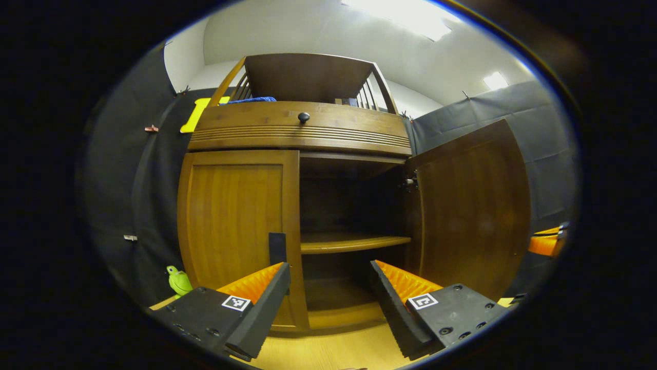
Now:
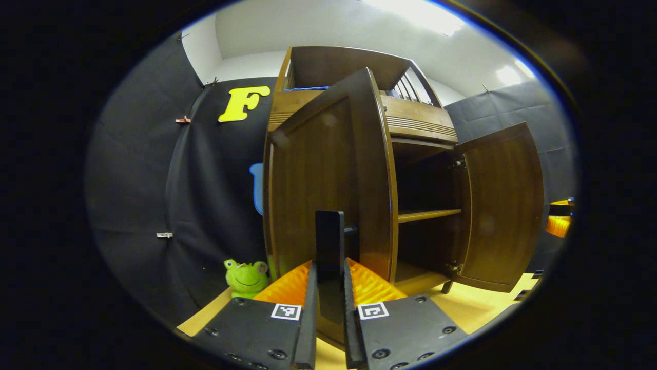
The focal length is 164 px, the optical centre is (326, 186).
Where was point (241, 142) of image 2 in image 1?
hidden
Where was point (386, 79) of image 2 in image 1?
[348, 86]
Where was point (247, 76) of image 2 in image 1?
[216, 85]
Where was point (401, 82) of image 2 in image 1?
[363, 89]
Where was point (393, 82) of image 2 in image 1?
[356, 90]
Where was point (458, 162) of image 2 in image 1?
[409, 180]
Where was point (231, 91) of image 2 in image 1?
[196, 101]
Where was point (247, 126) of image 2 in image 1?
hidden
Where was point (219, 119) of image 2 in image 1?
[181, 130]
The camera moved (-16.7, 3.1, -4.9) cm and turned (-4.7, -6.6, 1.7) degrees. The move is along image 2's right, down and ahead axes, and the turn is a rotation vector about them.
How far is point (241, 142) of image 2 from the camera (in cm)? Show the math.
Same point in image 1: hidden, so can't triangulate
Estimated depth ≈ 76.4 cm
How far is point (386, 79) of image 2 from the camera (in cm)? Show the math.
Same point in image 1: (348, 86)
Lens distortion: too large to triangulate
Estimated depth ≈ 69.0 cm
